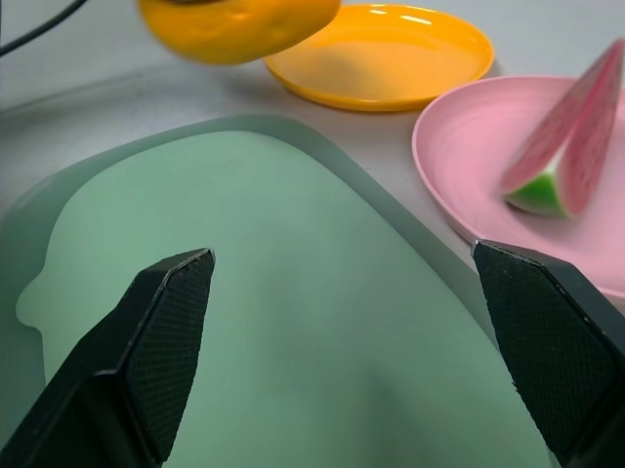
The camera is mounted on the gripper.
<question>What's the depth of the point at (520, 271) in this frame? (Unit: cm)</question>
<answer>8 cm</answer>
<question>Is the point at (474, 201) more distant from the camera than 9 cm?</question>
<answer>yes</answer>
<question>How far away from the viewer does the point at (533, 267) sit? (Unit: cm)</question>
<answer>8 cm</answer>
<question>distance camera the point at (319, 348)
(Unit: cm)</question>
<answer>16 cm</answer>
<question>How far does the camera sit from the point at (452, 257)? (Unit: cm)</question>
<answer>19 cm</answer>
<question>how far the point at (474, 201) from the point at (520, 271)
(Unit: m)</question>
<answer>0.15 m</answer>
